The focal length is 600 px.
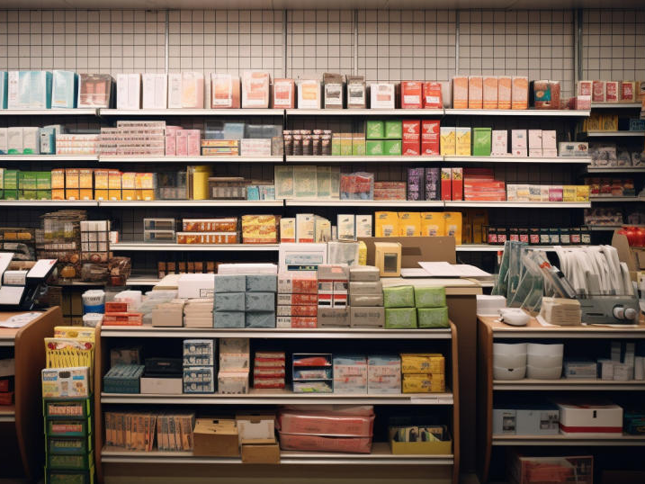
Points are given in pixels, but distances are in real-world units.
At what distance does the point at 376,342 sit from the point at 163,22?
446 centimetres

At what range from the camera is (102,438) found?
10.9 feet

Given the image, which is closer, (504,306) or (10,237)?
(504,306)

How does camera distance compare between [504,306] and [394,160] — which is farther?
[394,160]

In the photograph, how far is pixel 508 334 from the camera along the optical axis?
3.41 m

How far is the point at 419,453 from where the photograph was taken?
3.38 meters

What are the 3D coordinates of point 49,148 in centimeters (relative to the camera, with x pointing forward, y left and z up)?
(569, 267, 91)

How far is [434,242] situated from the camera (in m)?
4.40

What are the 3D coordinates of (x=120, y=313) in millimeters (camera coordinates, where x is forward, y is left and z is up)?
(3359, 1161, -410)

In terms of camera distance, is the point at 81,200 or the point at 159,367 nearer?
the point at 159,367

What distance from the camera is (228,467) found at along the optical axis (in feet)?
10.9

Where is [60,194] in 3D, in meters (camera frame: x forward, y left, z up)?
(5.66, 2.54, 0.46)

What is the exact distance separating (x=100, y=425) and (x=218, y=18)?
4625 millimetres

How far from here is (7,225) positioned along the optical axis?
248 inches

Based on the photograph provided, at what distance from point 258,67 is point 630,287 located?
4.32 m

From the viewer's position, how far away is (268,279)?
3349 mm

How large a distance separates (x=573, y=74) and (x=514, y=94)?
1212mm

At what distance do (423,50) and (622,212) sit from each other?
2726mm

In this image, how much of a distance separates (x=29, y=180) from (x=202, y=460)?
370cm

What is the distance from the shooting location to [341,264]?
356 centimetres

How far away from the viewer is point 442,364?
3.43 m
